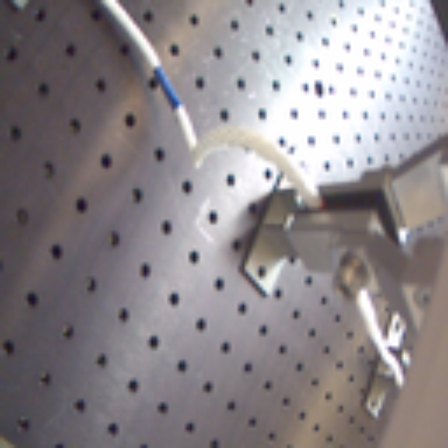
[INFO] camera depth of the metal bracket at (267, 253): 27 cm.
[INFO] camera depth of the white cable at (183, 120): 22 cm.
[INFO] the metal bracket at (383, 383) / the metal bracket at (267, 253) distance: 19 cm.
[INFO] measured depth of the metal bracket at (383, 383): 36 cm.
